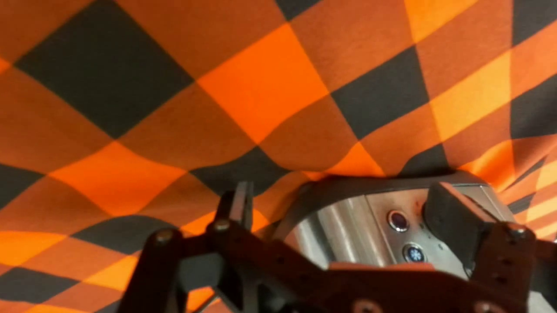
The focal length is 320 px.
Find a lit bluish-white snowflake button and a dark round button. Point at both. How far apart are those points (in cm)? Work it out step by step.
Lit bluish-white snowflake button: at (414, 253), depth ≈ 14.8 cm
Dark round button: at (398, 221), depth ≈ 15.5 cm
Offset in the image plane ≈ 1.4 cm
Depth offset = 15.5 − 14.8 = 0.7 cm
Straight-line distance = √(offset in the image plane² + depth offset²) = √(1.4² + 0.7²) = 1.6 cm
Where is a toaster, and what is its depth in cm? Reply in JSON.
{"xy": [348, 232], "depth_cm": 14.9}
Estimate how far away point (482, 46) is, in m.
0.131
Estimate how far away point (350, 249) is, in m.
0.146
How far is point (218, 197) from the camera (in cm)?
16.8
